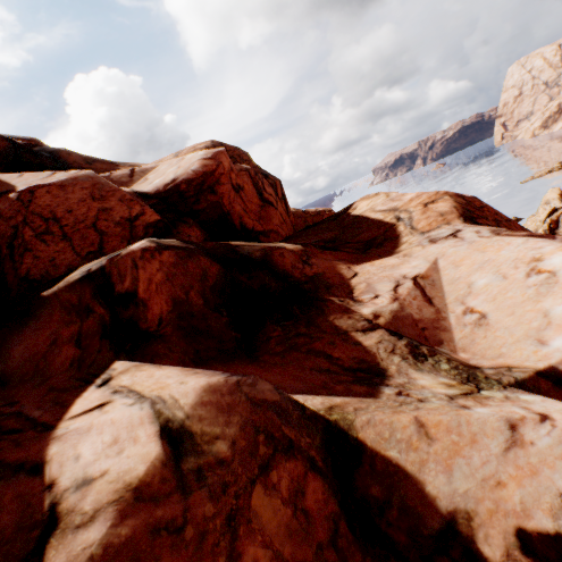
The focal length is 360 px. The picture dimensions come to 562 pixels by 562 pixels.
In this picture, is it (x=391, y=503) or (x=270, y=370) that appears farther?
(x=270, y=370)

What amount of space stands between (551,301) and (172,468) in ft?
31.2

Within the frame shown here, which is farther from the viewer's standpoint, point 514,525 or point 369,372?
point 369,372

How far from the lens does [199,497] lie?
438cm

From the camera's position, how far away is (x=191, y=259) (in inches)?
401

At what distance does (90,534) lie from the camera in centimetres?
387

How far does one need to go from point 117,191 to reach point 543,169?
297 ft

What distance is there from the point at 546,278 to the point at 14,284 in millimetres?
15638

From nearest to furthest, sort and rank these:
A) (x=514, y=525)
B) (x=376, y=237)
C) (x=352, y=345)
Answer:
(x=514, y=525), (x=352, y=345), (x=376, y=237)

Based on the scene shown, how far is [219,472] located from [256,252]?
8.49 meters

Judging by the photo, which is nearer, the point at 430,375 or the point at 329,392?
the point at 329,392

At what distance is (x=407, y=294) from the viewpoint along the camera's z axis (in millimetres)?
10833

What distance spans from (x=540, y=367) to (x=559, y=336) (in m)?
1.04

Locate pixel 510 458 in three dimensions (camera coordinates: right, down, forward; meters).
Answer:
(3.39, 2.60, 5.36)

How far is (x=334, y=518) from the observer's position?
5.01 m

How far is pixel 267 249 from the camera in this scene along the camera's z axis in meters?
12.6

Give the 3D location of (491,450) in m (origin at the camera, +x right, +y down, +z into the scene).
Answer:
(3.17, 2.54, 5.48)

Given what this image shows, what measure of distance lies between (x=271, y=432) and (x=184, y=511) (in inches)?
60.7

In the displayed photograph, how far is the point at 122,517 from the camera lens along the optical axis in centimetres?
403

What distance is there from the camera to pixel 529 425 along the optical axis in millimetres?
5592

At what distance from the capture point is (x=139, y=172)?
1932cm

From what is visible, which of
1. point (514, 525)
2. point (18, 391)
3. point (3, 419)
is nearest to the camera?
point (514, 525)

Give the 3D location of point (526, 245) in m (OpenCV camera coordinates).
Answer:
(7.47, -1.08, 10.84)
